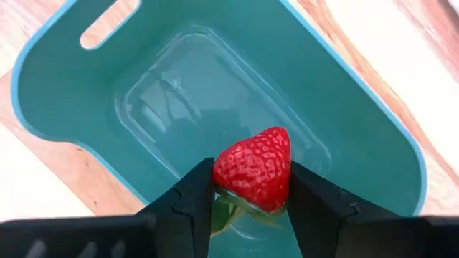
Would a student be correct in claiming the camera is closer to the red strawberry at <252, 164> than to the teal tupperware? Yes
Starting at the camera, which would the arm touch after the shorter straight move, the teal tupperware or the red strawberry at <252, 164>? The red strawberry
